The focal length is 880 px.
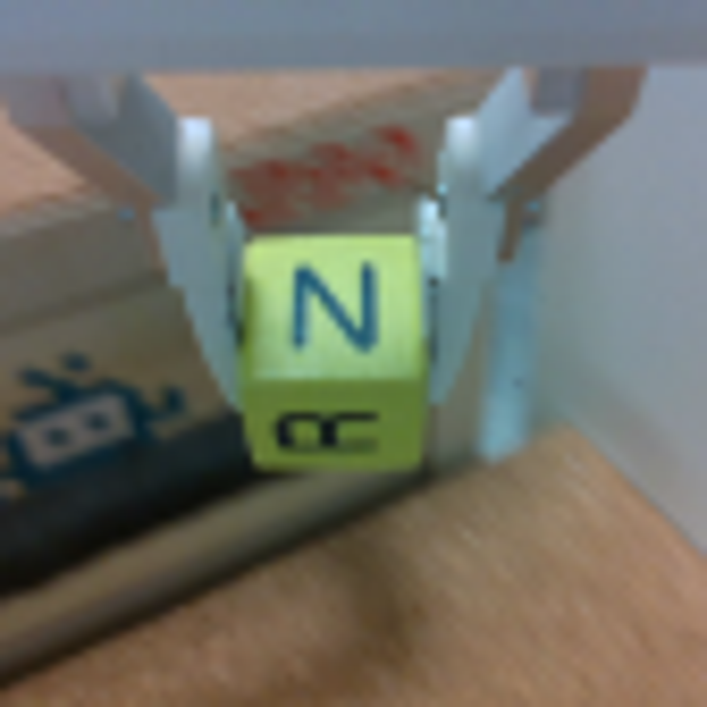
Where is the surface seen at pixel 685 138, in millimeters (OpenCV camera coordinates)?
(140, -94, 387)

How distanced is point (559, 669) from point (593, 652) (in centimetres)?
1.9

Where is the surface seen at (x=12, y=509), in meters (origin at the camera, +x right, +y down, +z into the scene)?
(-0.113, 0.050, 0.290)

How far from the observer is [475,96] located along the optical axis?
1.175 feet

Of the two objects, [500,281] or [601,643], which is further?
[500,281]

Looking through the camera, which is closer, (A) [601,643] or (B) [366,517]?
(A) [601,643]

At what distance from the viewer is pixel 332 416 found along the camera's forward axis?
19.1 centimetres

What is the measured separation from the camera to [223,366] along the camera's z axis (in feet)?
0.61

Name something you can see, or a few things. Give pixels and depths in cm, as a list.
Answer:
- yellow cube [332, 357]: 17.9 cm

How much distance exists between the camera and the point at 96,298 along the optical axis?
0.33 meters

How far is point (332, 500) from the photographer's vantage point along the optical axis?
481mm

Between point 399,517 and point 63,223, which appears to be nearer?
point 63,223

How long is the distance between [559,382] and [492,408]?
47mm

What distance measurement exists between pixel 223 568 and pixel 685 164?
0.30 metres

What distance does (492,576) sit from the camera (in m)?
0.46

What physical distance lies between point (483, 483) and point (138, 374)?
0.719ft

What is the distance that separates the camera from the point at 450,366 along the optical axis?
0.19 meters

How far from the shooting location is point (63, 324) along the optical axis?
333 mm
